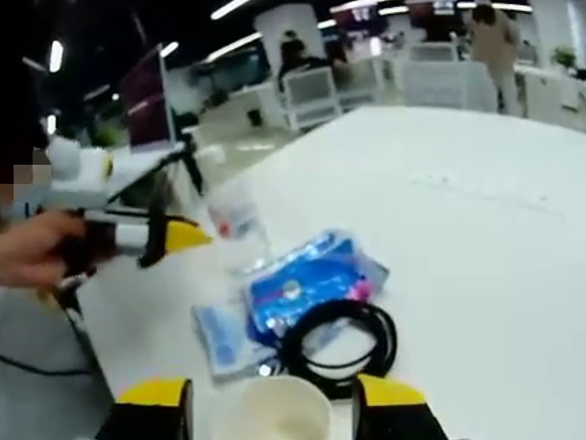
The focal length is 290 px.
**Question:** Find the distance between the bottle located at 233,215 and the camera. In meters, please.
**Answer:** ~0.338 m

**Question:** Find the distance between the paper cup located at 271,425 and the camera. In meters, please.
**Answer:** ~0.178 m

**Question:** Find the distance between the blue packet located at 305,282 and the camera. In meters, please.
**Answer:** ~0.311 m

**Question:** Find the distance between the surface at 254,74 and the camera. In meters, please.
**Answer:** ~4.143 m

**Question:** Find the distance between the surface at 461,97 and the camera. In meters, please.
**Answer:** ~1.115 m

**Question:** Find the distance between the surface at 156,101 and the camera. In meters, please.
**Answer:** ~0.558 m

**Question:** Tell me which of the surface at 395,22 and the surface at 247,405 sits nearer to the lens.
**Answer:** the surface at 247,405

**Question:** I need the actual distance from the paper cup located at 271,425 to the blue packet located at 305,282, not the on-screen one. In meters, please.
**Answer:** ~0.161 m

